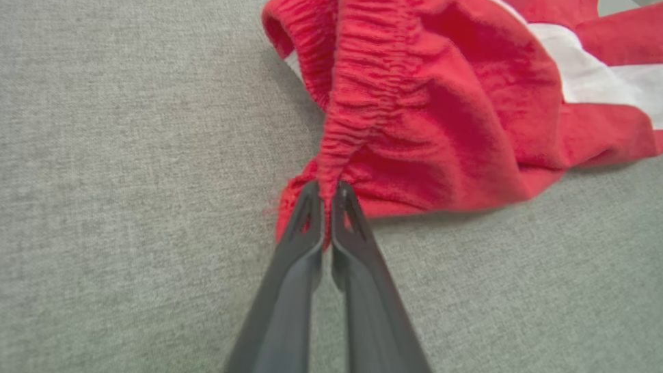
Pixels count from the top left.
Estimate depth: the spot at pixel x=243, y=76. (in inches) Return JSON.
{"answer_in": 5.7}
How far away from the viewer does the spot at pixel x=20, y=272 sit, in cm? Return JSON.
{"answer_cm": 8.8}
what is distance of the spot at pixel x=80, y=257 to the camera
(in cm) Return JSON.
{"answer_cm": 9.5}
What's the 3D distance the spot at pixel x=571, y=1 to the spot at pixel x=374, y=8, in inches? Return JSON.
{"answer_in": 8.7}
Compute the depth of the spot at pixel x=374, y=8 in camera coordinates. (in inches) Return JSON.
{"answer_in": 3.4}
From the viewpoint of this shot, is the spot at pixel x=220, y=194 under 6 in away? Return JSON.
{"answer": true}
